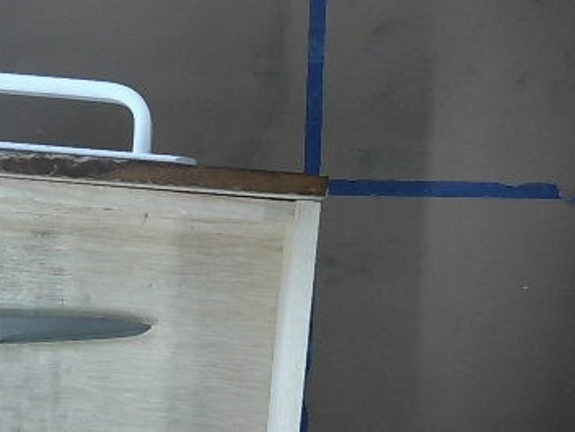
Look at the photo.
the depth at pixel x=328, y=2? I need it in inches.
Looks like 18.3in.

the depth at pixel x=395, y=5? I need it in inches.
Looks like 18.4in.

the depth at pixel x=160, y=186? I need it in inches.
Looks like 11.9in.

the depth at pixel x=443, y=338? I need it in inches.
Looks like 19.7in.

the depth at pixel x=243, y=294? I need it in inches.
Looks like 14.5in.

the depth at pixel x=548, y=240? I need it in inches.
Looks like 19.5in.

